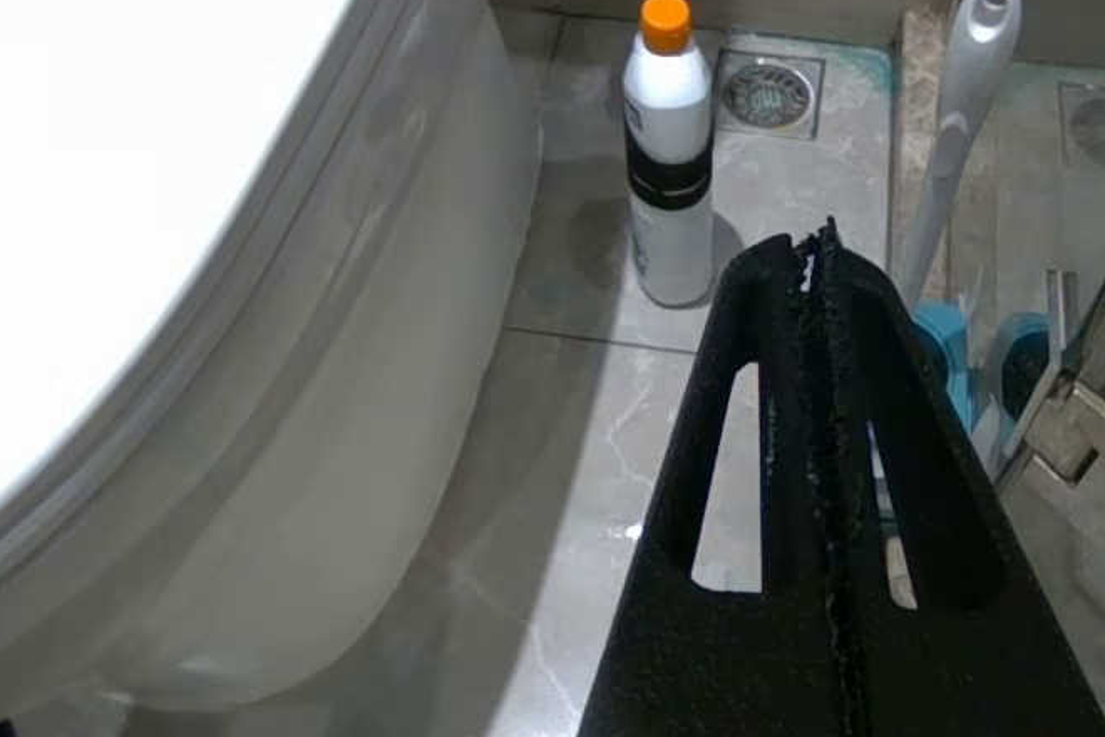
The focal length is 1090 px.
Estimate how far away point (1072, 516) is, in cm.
51.2
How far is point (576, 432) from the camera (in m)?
0.832
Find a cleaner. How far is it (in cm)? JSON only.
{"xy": [667, 156], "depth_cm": 74.5}
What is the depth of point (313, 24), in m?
0.441
